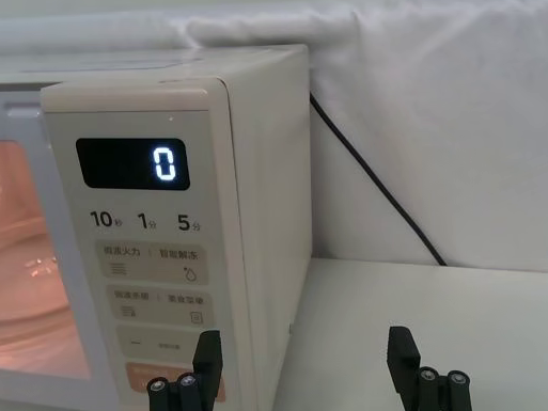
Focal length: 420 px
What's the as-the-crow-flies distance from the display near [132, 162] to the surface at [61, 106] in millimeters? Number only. 38
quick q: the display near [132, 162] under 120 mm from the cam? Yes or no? no
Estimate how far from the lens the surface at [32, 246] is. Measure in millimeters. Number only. 477
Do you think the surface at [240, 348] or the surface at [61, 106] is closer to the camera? surface at [61, 106]
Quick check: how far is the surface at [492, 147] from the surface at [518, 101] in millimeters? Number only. 50
